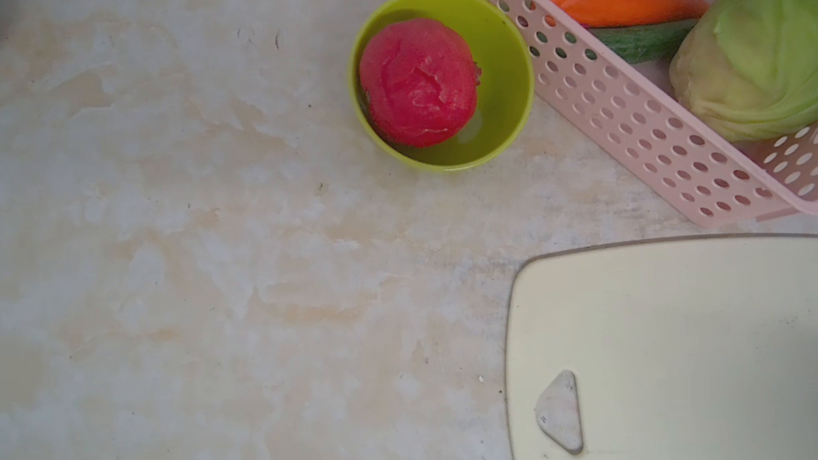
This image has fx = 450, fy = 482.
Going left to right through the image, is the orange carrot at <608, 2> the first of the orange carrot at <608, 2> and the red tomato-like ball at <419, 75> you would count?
no
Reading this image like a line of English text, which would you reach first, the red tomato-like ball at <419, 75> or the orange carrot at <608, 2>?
the red tomato-like ball
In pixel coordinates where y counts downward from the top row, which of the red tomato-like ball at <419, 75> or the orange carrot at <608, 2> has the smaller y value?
the orange carrot
